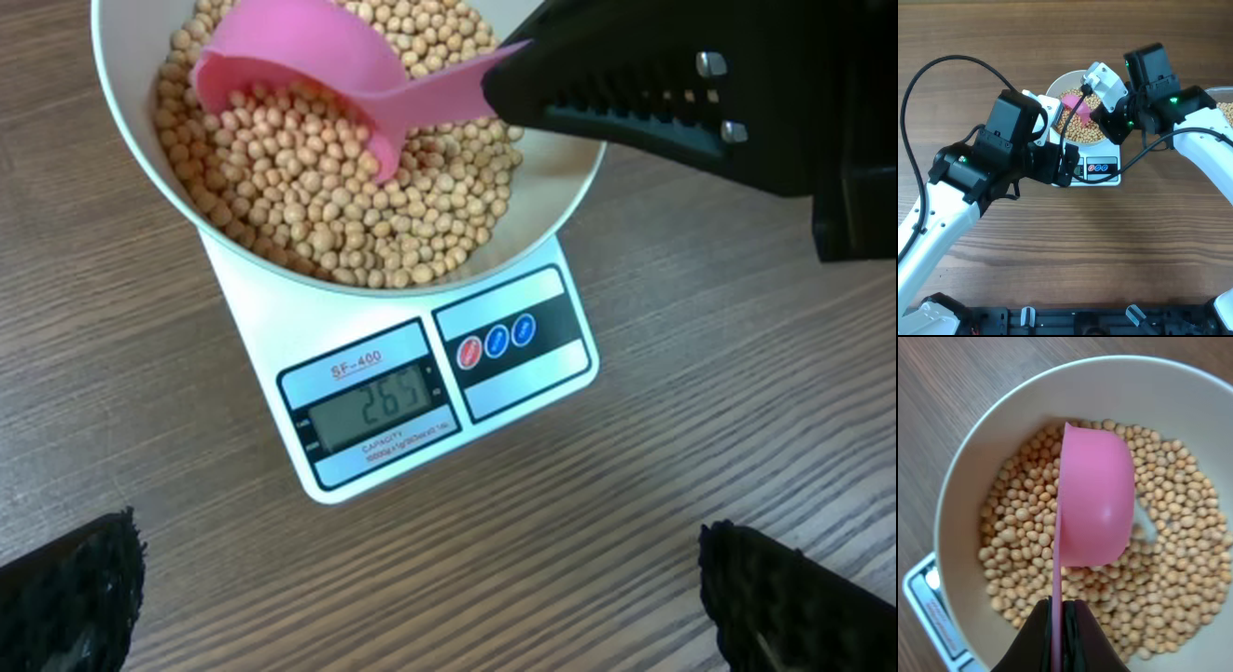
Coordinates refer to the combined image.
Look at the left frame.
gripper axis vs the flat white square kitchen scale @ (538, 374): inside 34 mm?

no

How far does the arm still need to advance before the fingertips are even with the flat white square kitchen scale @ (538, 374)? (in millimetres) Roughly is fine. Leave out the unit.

179

